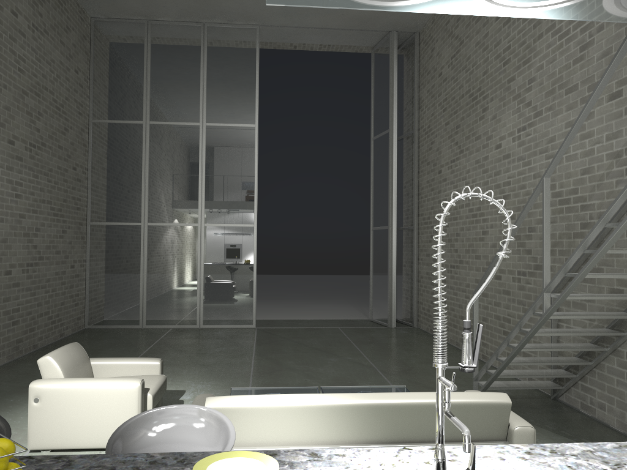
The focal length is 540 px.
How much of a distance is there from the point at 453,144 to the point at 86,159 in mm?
6785

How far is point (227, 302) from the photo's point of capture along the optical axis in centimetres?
1060

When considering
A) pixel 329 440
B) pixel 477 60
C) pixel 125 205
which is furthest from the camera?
pixel 125 205

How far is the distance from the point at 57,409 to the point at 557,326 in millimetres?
4813

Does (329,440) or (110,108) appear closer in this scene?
(329,440)

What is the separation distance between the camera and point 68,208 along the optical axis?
31.0 feet

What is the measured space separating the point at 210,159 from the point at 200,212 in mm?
1051

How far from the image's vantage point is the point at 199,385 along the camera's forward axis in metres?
6.18

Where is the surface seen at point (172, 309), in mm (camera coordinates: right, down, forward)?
(-2731, 1440, 10509)

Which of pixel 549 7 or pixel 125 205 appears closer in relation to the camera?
pixel 549 7

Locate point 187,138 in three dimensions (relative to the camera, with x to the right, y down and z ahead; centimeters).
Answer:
(-246, -188, 1061)

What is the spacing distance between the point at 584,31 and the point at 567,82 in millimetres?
510

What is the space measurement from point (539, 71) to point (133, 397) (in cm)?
542

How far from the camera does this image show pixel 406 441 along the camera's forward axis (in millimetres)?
3214

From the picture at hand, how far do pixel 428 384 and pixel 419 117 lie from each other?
635 cm

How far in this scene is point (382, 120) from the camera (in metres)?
11.4

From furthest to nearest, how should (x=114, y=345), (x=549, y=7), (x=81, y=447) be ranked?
(x=114, y=345)
(x=81, y=447)
(x=549, y=7)

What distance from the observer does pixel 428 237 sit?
10.3m

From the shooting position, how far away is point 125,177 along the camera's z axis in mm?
10488

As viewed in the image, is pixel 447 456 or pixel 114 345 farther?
pixel 114 345

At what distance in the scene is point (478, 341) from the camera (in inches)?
50.9

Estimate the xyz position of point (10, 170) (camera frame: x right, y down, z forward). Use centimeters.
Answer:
(-406, -87, 728)

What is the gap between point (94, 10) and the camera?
1020cm
